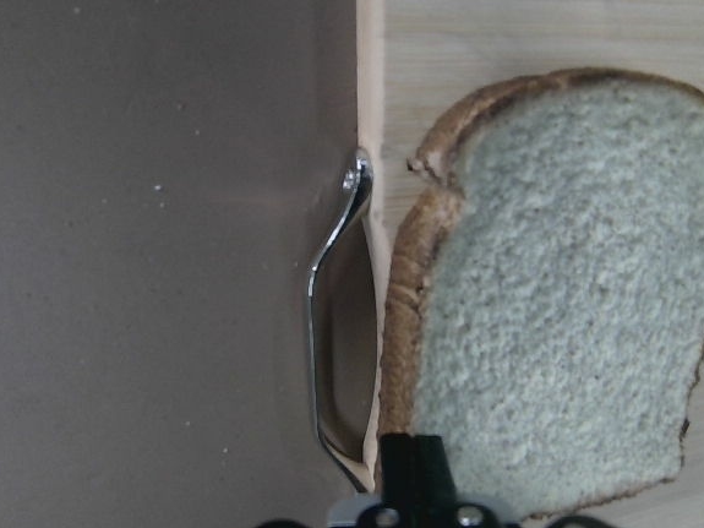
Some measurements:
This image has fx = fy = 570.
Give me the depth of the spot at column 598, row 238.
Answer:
approximately 14.8 centimetres
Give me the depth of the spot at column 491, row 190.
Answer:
approximately 13.5 centimetres
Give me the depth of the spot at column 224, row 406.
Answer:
approximately 17.2 centimetres
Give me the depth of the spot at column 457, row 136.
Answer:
approximately 13.0 centimetres
